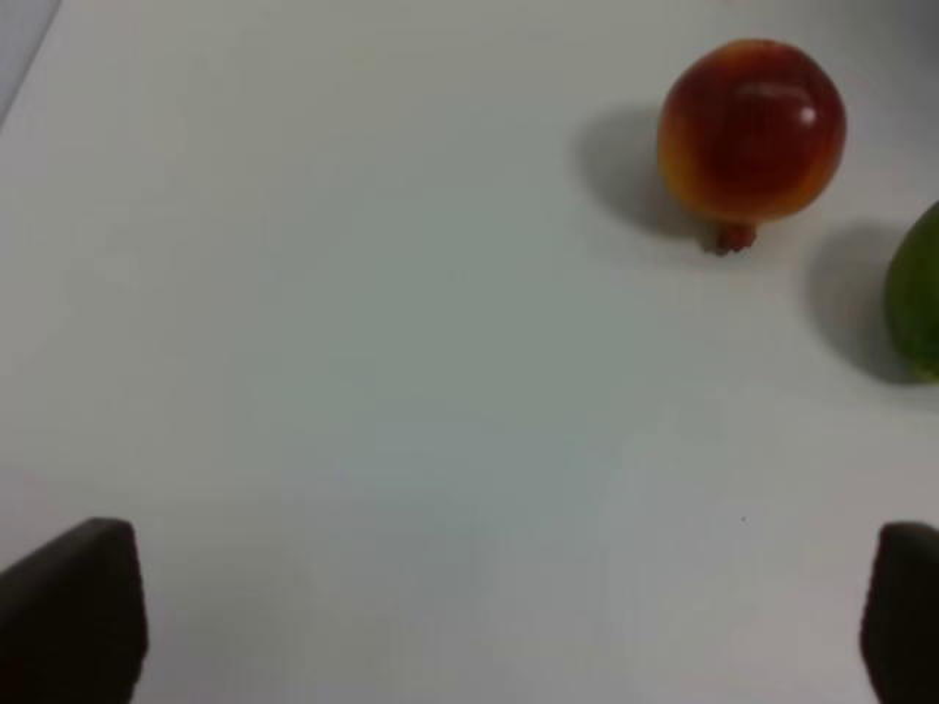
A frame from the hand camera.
Loading items starting from the right side of the image, is the lime at (917, 294) loaded before or after the pomegranate at (751, 132)?
=> before
If the pomegranate at (751, 132) shifted slightly left in the frame, would the horizontal distance between the pomegranate at (751, 132) and the lime at (917, 294) shrink?
=> no
